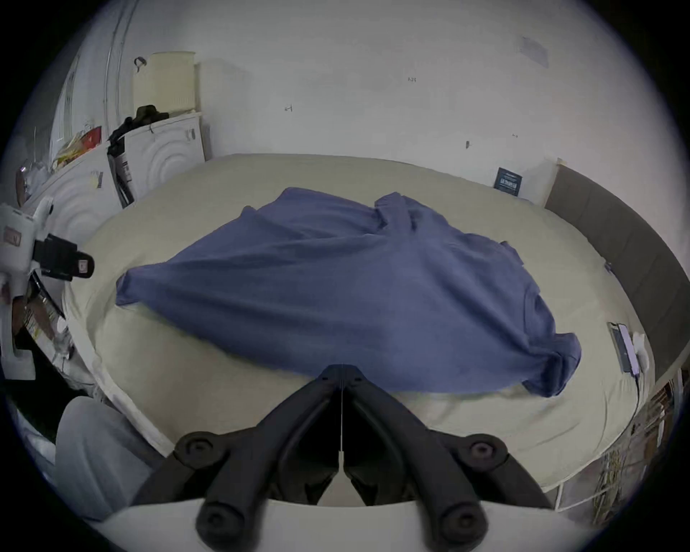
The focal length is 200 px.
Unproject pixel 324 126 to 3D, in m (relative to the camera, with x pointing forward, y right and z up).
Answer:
(0.897, -0.111, 0.797)

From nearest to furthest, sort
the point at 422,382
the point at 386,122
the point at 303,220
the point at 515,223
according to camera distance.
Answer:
the point at 422,382, the point at 303,220, the point at 515,223, the point at 386,122

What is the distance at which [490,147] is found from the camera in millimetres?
756

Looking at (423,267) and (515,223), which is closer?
(423,267)

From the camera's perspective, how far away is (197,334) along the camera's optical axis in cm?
17.2

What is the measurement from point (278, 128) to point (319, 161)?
46.1 cm

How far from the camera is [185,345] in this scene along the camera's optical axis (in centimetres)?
16.3

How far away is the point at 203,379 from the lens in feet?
0.477

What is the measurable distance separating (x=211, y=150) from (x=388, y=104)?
118.9 cm

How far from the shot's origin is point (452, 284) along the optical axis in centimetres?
22.9

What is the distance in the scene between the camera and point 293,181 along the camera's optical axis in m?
0.522

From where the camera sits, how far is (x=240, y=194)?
1.479 ft

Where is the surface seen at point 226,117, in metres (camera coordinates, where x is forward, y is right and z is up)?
(0.892, -0.755, 1.013)

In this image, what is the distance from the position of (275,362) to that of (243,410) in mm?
54

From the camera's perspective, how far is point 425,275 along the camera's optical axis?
9.47 inches

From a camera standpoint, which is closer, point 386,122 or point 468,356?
point 468,356

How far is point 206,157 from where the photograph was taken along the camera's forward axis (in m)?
1.098

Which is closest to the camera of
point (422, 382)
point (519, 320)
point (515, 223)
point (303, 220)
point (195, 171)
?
point (422, 382)

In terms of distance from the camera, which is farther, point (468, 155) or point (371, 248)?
point (468, 155)

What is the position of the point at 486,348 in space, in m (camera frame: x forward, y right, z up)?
(0.183, 0.157, -0.080)

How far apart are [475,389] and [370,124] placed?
1.124 m

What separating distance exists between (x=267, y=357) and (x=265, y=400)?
0.128 ft

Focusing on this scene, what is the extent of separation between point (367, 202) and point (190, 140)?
1.234m
